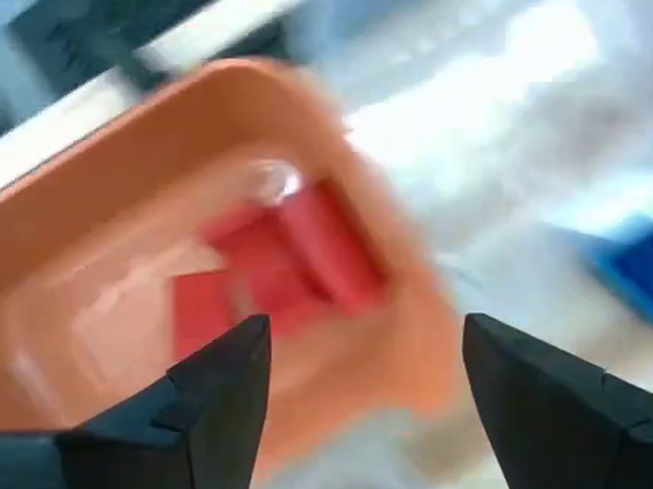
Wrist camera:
| viewer distance to the spot at x=471, y=326 | 10.2 cm. |
| viewer distance to the spot at x=514, y=9 | 23.9 cm. |
| viewer distance to the spot at x=199, y=435 | 6.3 cm. |
| viewer distance to the spot at x=186, y=418 | 6.1 cm. |
| viewer distance to the spot at x=500, y=205 | 24.7 cm. |
| viewer distance to the spot at x=306, y=336 | 23.9 cm. |
| depth of the spot at x=21, y=381 | 23.2 cm. |
